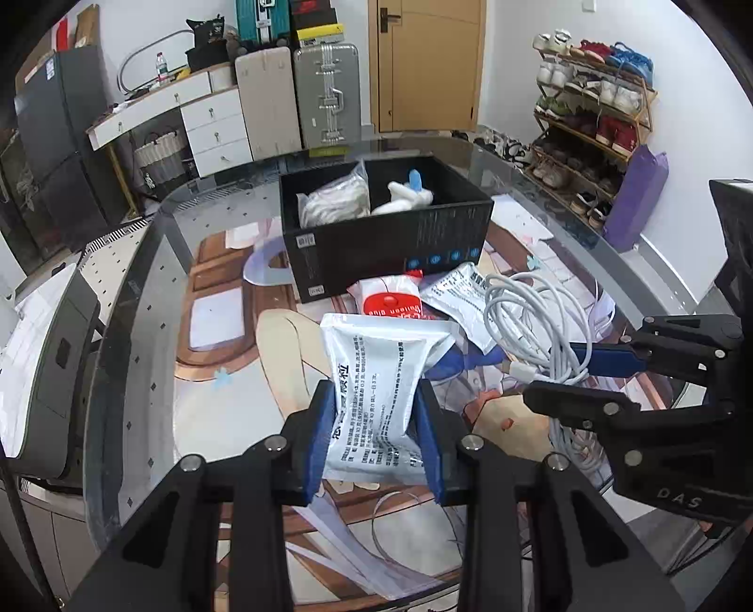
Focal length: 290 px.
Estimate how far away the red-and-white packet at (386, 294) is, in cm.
22.8
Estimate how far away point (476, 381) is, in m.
0.20
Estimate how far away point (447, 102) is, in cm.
184.8
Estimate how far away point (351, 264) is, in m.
0.23
